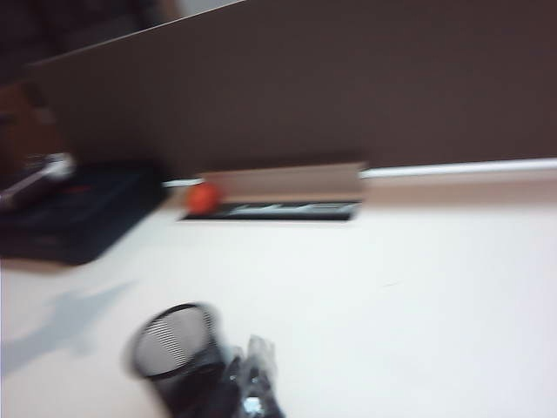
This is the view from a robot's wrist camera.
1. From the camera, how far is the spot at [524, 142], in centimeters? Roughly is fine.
60cm
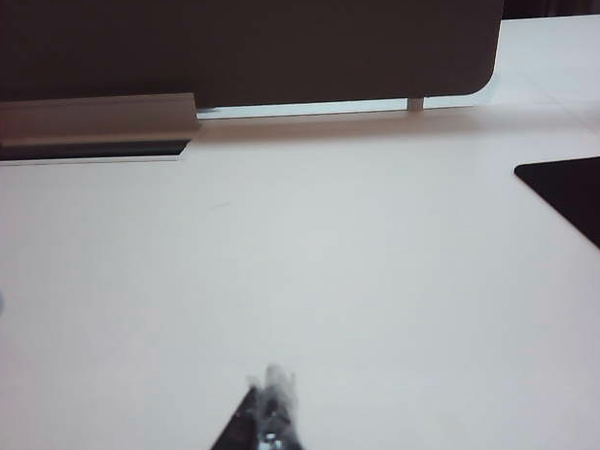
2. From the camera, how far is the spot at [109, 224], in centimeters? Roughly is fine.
44cm
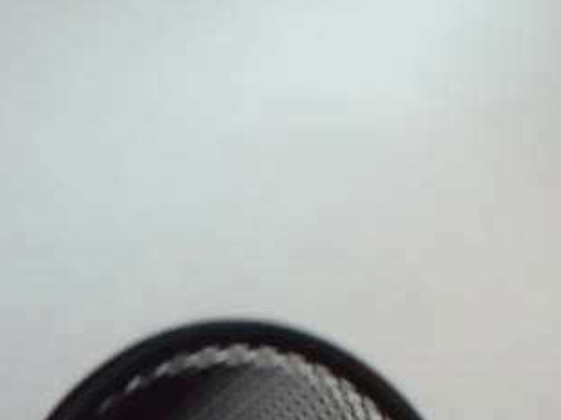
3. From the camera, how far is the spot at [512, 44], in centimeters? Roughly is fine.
47cm
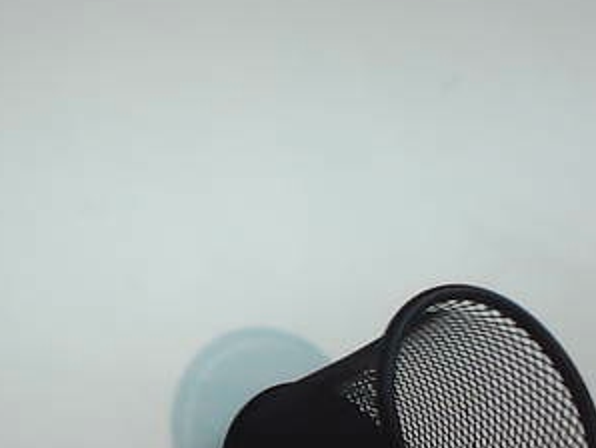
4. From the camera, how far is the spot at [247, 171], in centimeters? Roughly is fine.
40cm
